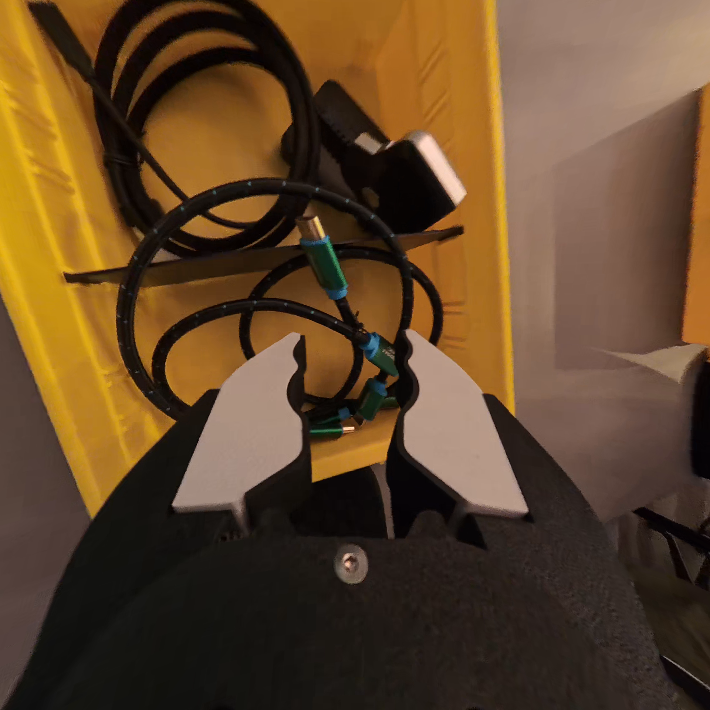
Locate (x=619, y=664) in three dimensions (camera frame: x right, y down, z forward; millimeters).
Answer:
(38, 44, 43)

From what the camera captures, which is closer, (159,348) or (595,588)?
(595,588)

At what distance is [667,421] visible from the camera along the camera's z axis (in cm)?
37.3

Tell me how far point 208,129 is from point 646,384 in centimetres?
50.2

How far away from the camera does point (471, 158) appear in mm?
159

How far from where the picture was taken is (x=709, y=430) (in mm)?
376

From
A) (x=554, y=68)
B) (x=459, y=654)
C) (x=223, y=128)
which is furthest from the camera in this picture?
(x=554, y=68)

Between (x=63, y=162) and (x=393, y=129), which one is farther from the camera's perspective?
(x=393, y=129)

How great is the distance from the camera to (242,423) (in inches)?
3.17

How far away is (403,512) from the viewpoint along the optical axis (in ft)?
0.903

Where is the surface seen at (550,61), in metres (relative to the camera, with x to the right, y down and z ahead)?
(0.167, -0.251, 0.255)

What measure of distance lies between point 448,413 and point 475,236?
0.408 ft

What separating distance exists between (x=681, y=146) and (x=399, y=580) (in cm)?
49.0

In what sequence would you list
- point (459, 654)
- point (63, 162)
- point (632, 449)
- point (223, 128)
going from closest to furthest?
point (459, 654)
point (63, 162)
point (223, 128)
point (632, 449)

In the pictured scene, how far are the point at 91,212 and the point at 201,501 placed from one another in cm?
17.3

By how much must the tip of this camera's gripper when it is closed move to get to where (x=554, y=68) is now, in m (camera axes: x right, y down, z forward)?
(0.173, -0.238, 0.113)

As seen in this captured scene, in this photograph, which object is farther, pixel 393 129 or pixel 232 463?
pixel 393 129

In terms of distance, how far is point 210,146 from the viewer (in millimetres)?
199

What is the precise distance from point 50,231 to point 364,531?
291 millimetres

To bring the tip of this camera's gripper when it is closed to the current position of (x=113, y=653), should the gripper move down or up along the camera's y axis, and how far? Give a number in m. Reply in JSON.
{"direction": "down", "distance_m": 0.049}

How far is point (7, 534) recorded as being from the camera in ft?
0.670

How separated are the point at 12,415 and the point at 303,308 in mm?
209

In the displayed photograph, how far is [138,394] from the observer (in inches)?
6.49

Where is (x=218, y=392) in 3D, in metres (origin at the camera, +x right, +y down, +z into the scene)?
(-0.042, 0.012, 0.091)

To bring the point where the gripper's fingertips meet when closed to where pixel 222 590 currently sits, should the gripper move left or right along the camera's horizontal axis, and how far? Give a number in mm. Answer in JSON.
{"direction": "left", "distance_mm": 19}

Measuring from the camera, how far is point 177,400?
17.9 centimetres

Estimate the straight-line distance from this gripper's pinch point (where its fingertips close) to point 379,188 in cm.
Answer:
9.2
